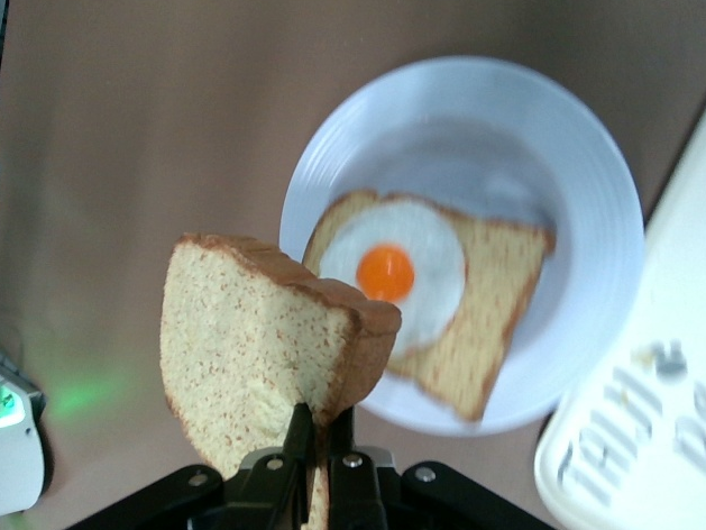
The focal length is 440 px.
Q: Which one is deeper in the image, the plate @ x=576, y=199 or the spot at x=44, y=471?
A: spot at x=44, y=471
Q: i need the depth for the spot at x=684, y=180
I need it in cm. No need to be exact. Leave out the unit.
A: 23
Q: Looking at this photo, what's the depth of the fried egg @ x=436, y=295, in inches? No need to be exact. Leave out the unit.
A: 10
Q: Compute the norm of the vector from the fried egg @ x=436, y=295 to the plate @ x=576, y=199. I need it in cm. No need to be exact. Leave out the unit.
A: 9
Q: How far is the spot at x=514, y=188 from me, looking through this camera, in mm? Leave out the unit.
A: 257
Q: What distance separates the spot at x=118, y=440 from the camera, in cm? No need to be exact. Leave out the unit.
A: 48
